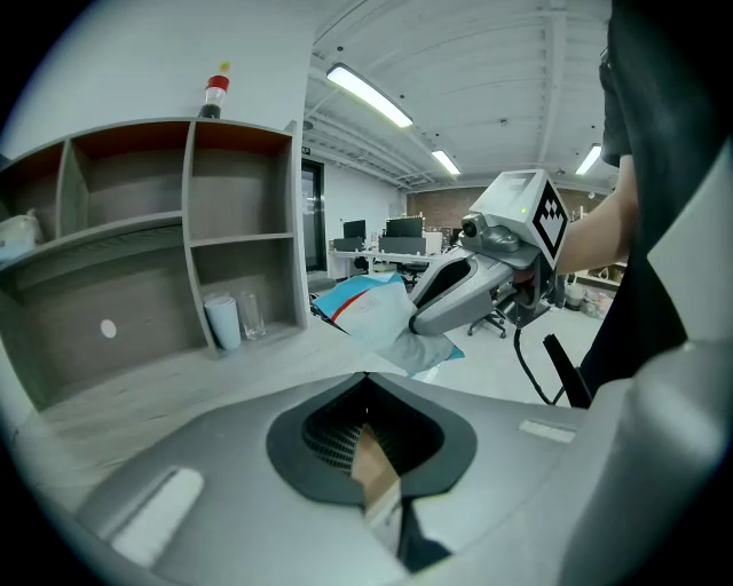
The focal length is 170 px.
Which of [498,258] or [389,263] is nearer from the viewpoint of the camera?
[498,258]

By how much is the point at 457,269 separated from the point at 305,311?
0.443 metres

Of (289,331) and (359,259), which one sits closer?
(289,331)

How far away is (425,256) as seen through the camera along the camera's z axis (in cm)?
225.4

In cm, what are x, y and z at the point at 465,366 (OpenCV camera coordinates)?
(83.2, 63.7, 126.5)

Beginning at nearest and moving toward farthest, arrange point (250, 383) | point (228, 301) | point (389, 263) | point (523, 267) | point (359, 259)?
point (523, 267) → point (250, 383) → point (228, 301) → point (389, 263) → point (359, 259)

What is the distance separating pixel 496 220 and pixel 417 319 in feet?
0.412

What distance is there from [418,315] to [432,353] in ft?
0.147

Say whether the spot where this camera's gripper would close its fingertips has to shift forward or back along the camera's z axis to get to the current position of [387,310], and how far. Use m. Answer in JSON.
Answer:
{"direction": "forward", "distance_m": 0.028}

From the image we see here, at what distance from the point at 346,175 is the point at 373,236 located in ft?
6.485

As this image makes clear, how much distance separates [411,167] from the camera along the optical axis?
3.580 metres

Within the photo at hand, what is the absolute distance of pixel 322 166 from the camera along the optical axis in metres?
3.170

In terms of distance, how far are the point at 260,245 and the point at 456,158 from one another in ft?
14.777

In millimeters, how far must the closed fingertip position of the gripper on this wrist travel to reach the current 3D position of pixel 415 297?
95

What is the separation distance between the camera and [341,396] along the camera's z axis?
8.1cm

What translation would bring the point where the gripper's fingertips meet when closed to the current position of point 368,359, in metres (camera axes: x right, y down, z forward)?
(-0.004, 0.103, 0.266)

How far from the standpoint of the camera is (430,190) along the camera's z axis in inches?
182.12

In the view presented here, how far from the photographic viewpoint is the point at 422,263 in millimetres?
3179

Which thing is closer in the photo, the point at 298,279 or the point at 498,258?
the point at 498,258

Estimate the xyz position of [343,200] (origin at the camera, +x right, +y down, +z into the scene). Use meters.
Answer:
(-0.540, -2.099, 3.712)

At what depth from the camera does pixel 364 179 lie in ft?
13.033

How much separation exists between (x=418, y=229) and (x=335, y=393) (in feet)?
8.366

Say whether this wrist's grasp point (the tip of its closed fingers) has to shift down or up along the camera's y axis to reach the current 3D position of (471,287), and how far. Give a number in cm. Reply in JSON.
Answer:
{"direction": "up", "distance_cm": 5.6}

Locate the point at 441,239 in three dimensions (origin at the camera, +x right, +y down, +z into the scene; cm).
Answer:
(100.4, -68.9, 214.9)

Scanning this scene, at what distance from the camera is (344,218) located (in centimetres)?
383.5

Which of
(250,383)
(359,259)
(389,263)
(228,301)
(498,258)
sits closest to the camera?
(498,258)

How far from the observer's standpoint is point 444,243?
2255 millimetres
